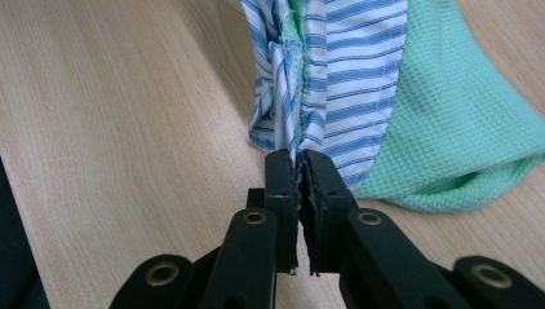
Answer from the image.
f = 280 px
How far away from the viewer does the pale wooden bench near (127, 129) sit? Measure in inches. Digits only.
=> 5.3
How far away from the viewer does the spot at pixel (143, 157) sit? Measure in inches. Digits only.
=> 5.2
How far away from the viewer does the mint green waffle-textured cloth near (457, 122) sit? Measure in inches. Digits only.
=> 5.2
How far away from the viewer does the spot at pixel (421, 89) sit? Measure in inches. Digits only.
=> 5.2
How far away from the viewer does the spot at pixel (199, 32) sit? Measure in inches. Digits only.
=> 6.1
